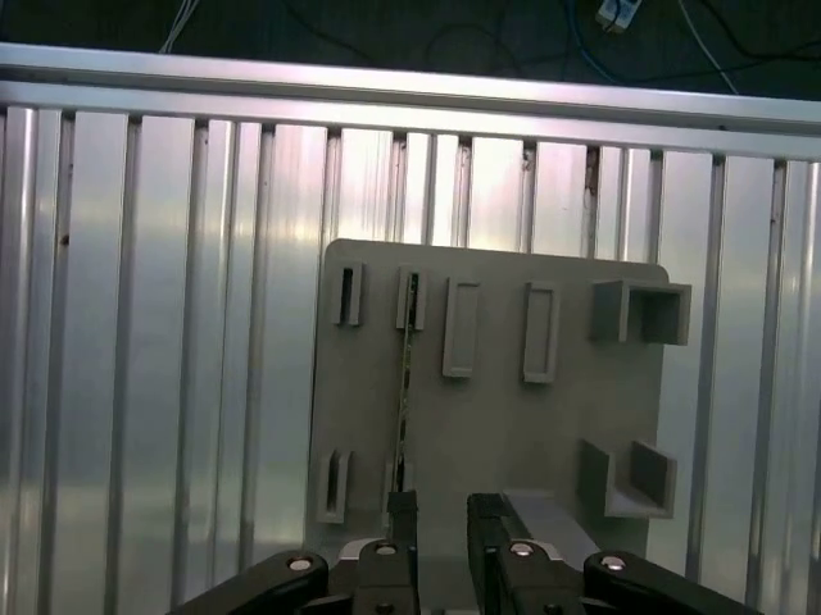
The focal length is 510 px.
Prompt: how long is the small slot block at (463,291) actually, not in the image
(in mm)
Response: Around 56 mm.

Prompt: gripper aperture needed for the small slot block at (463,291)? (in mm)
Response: Around 19 mm.

